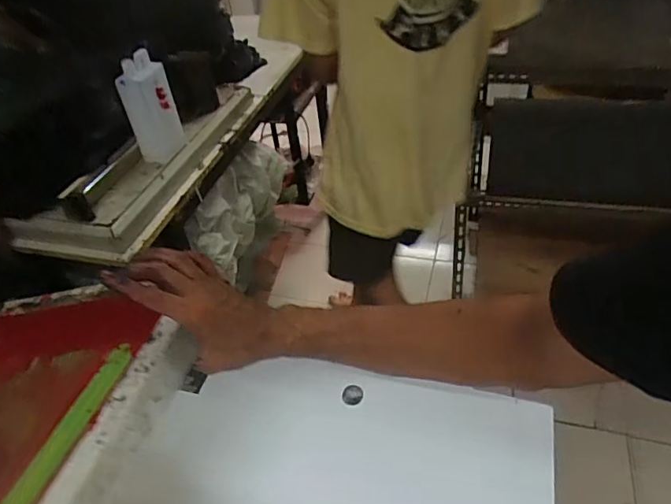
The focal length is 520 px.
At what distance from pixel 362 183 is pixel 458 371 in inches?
26.88

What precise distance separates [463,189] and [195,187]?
24.46 inches

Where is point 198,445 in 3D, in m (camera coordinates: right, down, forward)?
(-0.162, 0.229, 0.611)

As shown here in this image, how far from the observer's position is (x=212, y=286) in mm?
490

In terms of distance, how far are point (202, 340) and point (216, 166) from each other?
2.779 feet

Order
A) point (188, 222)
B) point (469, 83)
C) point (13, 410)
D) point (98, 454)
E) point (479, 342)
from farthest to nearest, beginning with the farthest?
1. point (188, 222)
2. point (469, 83)
3. point (13, 410)
4. point (479, 342)
5. point (98, 454)

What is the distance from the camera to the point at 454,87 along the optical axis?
99.5 cm

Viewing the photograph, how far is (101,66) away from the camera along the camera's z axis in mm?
997

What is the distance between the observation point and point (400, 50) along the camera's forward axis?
2.766 ft

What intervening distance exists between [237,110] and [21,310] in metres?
0.78

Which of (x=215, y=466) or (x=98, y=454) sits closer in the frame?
(x=98, y=454)

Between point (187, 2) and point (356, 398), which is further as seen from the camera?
point (187, 2)

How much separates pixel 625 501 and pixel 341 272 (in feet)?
2.84

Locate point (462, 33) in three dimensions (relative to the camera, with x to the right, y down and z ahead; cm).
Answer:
(22.2, -38.2, 91.3)

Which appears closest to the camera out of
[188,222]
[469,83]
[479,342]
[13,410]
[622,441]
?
[479,342]

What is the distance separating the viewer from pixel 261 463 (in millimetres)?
603

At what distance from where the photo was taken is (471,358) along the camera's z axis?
0.45m

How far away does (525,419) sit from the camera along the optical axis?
58.4 cm

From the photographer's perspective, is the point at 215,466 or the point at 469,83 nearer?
the point at 215,466

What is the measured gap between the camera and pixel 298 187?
6.157 ft

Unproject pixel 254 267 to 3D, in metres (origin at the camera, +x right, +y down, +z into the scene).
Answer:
(-0.289, 0.055, 1.851)

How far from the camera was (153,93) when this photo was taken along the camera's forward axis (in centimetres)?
101.1

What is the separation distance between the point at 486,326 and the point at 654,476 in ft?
3.74
